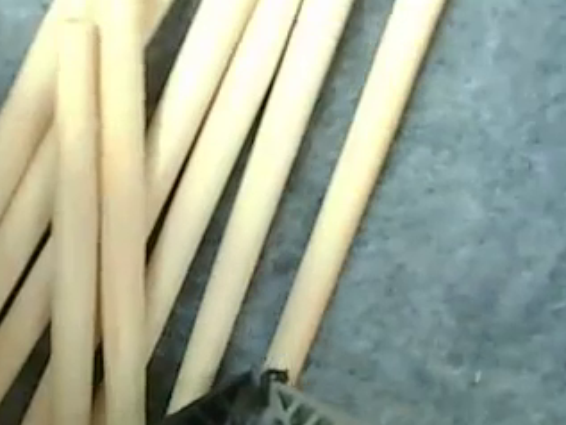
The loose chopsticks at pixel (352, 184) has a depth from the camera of 114 millimeters.
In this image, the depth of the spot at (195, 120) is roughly 110 millimeters.
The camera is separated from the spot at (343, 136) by 113 millimeters.
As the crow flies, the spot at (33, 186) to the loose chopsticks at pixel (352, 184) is 44 millimeters.
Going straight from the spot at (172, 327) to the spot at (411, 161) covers 46 millimeters.
